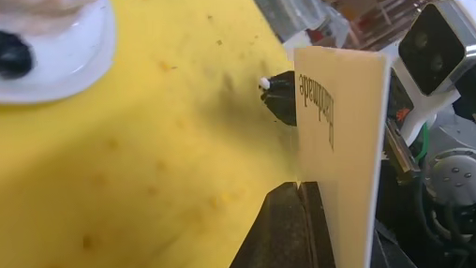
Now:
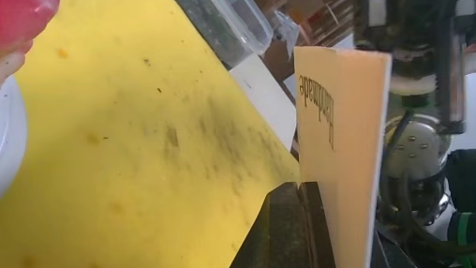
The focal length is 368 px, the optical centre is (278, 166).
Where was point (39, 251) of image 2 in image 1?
[118, 138]
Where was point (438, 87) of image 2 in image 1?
moved
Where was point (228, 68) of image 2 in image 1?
[281, 41]
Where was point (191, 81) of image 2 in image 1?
[247, 43]
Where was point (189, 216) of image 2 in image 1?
[239, 151]
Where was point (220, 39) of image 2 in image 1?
[275, 13]
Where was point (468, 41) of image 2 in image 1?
moved
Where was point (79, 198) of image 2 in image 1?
[150, 108]
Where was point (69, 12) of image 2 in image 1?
out of view
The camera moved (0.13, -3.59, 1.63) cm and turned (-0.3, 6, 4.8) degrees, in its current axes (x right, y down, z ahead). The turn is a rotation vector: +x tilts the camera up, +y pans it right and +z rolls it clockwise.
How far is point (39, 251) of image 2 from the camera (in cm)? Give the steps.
In image 1: (118, 138)
Lens distortion: small
Without the rotation = (118, 138) rotated by (0.3, -6, -4.8) degrees = (68, 150)
Parallax in y = 150 - 251 = -101 px
Pixels from centre = 150 - 166 = -16 px
Depth = (focal length * move down - pixels from centre * move ahead) / parallax = (368 * (-3.59) - (-16) * 1.63) / (-101) = (-1321.12 - (-26.08)) / (-101) = -1295.04 / (-101) = 12.8 cm
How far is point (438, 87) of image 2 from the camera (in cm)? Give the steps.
In image 1: it moved, so can't triangulate
Estimated depth ≈ 16.8 cm
